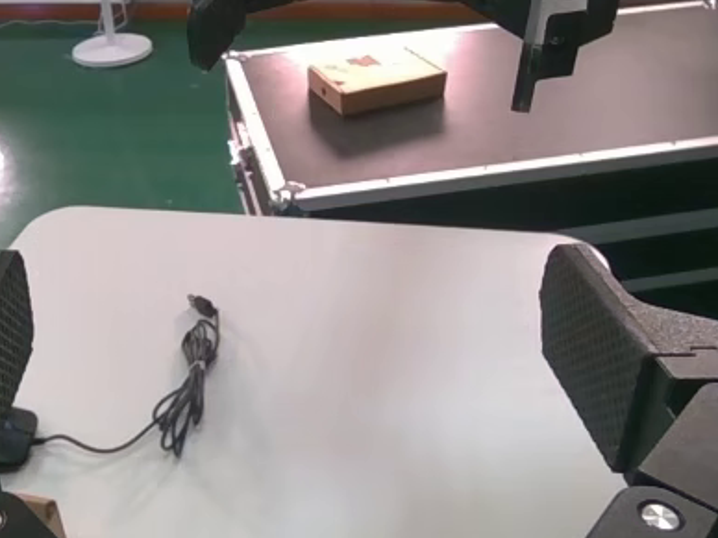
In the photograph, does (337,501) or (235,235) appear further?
(235,235)

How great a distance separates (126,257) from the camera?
2.501 feet

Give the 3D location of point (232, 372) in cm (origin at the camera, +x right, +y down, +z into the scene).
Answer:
(-10.5, 8.4, 65.2)

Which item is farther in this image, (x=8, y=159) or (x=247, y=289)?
(x=8, y=159)

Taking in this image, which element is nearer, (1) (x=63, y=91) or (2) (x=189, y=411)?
(2) (x=189, y=411)

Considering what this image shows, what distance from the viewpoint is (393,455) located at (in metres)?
0.596

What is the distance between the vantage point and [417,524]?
553 millimetres

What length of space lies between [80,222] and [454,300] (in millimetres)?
388

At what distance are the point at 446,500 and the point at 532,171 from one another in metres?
1.049

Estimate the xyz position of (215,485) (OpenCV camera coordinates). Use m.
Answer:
(-0.102, 0.152, 0.563)

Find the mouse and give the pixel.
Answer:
(12, 437)

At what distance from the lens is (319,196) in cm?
138.4

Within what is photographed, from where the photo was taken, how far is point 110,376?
635 millimetres

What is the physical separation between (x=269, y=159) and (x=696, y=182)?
84.4cm

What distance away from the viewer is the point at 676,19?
2.286 meters

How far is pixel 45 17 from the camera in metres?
3.582

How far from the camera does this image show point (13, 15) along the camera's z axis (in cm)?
354.8
